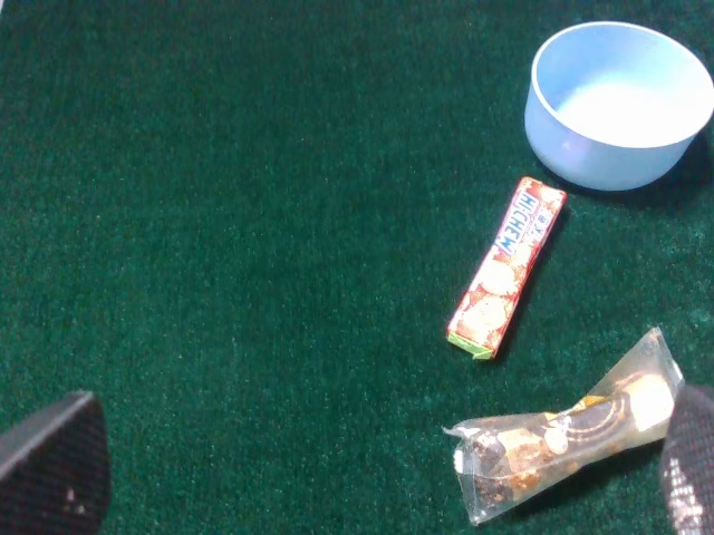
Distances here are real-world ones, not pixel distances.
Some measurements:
Measured point to point, pixel 49,206 and pixel 658,404 are 38.6 cm apart.
Measured point to point, pixel 339,276 and pixel 174,80 are 21.5 cm apart.
Measured point to point, pixel 413,194 and pixel 354,404 are 15.2 cm apart.
As for pixel 49,206 and pixel 354,404, the farther away is pixel 49,206.
